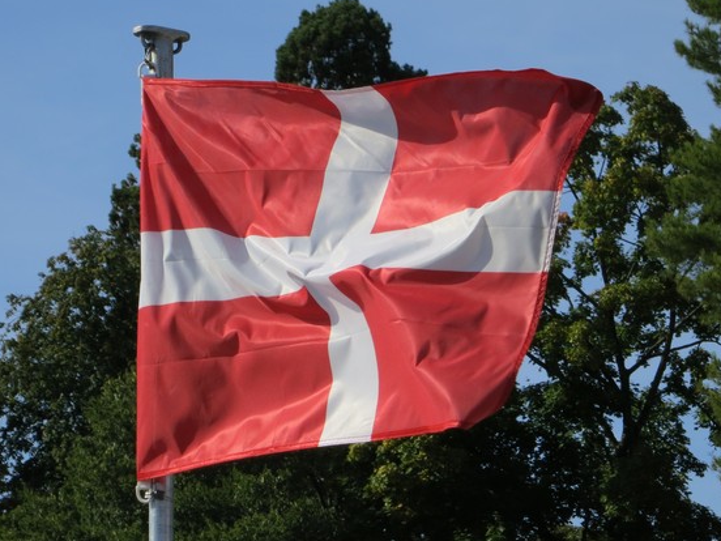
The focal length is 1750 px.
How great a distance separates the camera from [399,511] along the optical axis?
113 feet

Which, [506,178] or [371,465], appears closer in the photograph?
[506,178]

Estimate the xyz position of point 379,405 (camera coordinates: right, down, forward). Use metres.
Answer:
(0.11, 0.76, 9.90)

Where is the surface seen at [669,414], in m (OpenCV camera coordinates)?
(6.32, 2.95, 35.91)

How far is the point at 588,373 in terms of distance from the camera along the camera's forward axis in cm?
3547

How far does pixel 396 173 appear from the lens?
421 inches

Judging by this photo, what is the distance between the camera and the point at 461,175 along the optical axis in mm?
10601

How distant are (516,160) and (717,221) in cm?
1664

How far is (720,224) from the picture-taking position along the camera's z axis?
1032 inches

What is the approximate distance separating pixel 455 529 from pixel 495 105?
25.0 meters

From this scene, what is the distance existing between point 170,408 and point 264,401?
0.54m

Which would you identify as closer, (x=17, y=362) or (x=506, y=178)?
(x=506, y=178)

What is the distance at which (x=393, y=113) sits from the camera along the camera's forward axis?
10.8 m

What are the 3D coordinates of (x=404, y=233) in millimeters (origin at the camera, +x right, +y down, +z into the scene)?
(261, -222, 10458)

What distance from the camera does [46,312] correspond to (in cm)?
4133

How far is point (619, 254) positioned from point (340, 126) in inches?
979

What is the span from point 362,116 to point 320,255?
0.95 m

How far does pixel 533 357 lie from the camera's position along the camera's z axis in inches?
1406

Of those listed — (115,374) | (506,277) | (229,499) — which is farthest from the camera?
(115,374)

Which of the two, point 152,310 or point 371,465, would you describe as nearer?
point 152,310

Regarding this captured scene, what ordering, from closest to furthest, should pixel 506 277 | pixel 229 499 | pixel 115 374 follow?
1. pixel 506 277
2. pixel 229 499
3. pixel 115 374

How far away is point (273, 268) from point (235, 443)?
109 centimetres

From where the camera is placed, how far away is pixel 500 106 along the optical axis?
10.7 metres
